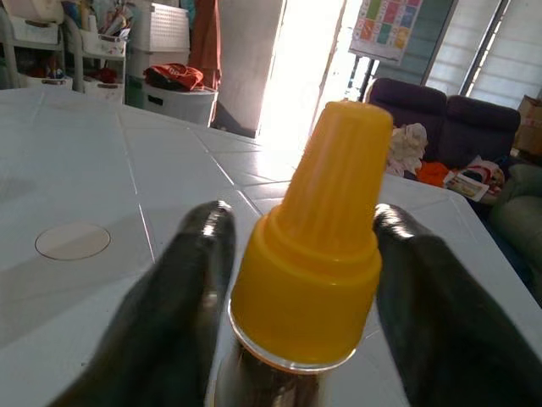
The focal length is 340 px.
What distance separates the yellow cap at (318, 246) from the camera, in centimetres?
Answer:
around 6.5 cm
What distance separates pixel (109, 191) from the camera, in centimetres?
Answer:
around 32.5 cm
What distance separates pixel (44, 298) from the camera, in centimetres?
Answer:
around 19.6 cm
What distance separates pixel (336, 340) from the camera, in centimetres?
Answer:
around 6.9 cm
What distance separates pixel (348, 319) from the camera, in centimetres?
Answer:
around 6.8 cm
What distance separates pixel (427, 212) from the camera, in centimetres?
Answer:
around 45.4 cm
